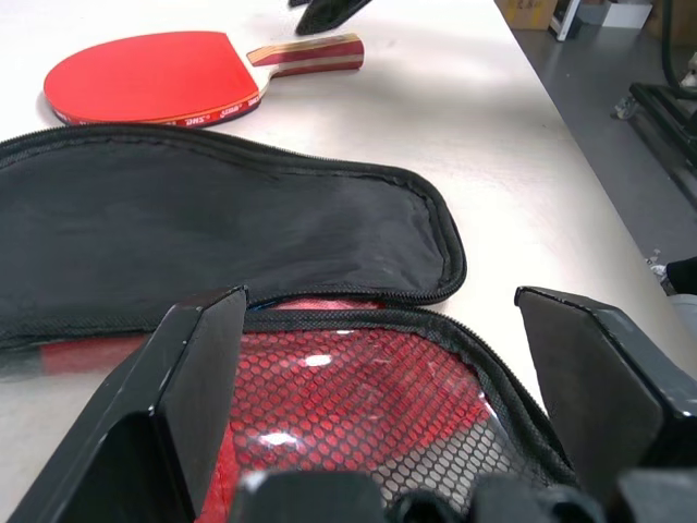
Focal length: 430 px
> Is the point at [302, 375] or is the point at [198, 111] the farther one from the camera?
The point at [198, 111]
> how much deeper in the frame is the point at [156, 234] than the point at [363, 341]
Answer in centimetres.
4.0 centimeters
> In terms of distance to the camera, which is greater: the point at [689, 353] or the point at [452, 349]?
The point at [689, 353]
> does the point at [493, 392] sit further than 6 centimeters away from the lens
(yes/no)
Yes
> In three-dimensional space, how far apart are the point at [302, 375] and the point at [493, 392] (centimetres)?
6.7 centimeters
